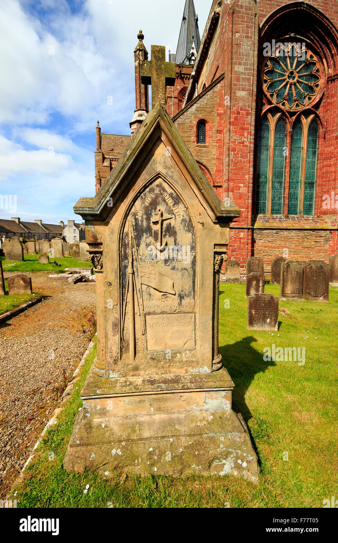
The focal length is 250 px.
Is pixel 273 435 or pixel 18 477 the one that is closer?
pixel 18 477

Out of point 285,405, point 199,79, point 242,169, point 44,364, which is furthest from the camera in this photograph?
point 199,79

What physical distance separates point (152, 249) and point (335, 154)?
15887 millimetres

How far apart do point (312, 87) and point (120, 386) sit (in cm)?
1895

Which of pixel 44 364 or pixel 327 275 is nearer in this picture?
pixel 44 364

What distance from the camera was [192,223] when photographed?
2.70 meters

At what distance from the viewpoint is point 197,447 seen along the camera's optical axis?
2.55m

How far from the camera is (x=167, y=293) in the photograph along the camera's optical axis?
275cm

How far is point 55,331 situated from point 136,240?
206 inches

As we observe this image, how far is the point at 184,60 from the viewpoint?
32281 millimetres

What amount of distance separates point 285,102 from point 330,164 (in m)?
4.39

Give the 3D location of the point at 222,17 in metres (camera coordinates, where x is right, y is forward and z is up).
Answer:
(2.76, 12.97, 13.17)

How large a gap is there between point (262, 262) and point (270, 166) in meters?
6.33

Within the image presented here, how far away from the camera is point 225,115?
12906 mm

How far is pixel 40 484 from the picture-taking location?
2.35 metres

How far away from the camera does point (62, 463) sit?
99.0 inches

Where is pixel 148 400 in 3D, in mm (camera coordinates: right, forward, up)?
(-220, 2633, -1358)

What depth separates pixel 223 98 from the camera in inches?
524

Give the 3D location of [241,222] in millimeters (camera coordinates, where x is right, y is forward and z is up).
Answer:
(3716, 12906, 2508)

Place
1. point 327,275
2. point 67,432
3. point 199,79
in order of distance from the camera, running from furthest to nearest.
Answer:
point 199,79, point 327,275, point 67,432

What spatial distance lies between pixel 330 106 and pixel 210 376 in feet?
57.7

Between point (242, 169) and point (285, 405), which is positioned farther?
point (242, 169)

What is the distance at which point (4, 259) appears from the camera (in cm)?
1969
